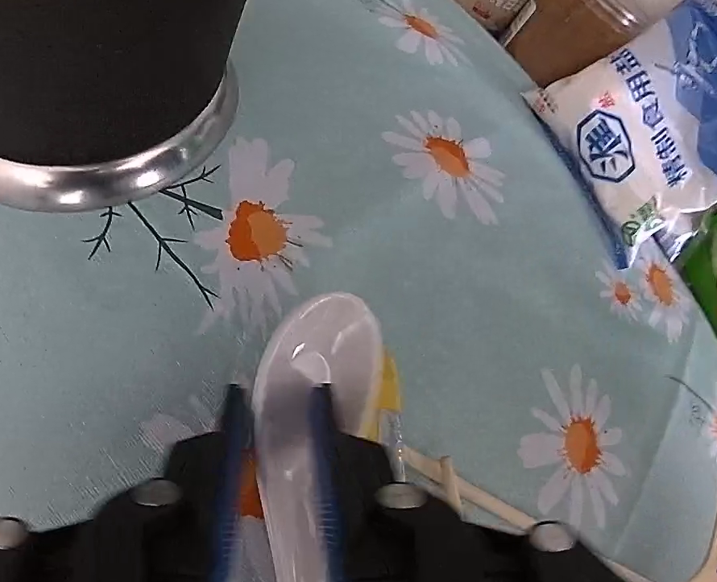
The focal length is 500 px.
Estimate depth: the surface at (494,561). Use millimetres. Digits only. 72
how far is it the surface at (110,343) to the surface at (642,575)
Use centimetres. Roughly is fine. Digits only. 23
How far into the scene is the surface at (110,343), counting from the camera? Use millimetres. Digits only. 120
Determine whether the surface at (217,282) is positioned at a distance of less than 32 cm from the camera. Yep
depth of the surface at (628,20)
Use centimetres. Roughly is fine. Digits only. 22
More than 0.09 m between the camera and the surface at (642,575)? Yep
